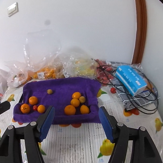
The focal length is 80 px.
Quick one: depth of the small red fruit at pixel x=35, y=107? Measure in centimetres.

28.7 centimetres

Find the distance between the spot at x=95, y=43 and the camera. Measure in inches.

18.4 inches

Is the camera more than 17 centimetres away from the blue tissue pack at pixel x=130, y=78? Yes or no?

yes

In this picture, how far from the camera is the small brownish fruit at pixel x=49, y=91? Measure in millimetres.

360 millimetres

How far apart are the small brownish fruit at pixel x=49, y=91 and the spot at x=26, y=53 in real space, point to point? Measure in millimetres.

200 millimetres

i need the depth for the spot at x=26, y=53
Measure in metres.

0.253 metres

